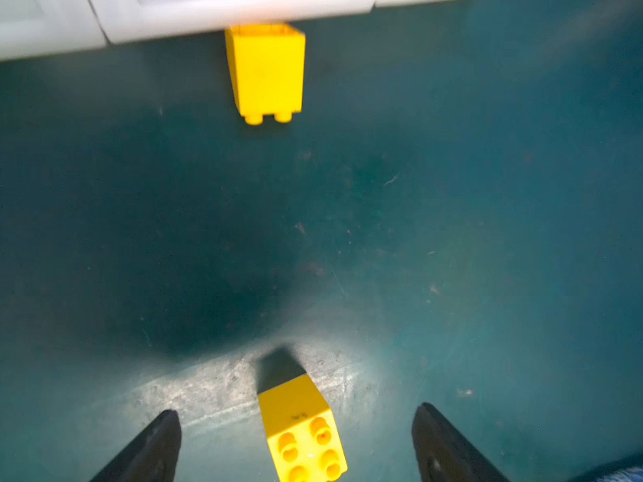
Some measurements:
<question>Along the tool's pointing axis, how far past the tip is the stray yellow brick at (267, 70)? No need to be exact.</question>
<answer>The approach depth from the fingertips to the stray yellow brick at (267, 70) is about 8 cm.</answer>
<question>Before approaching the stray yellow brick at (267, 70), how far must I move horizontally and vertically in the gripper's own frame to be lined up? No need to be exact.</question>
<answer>To center the stray yellow brick at (267, 70) on the tool axis, the gripper moves 1 cm left and 11 cm up.</answer>
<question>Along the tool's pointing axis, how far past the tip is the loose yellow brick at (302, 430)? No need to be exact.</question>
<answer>The approach depth from the fingertips to the loose yellow brick at (302, 430) is about 2 cm.</answer>
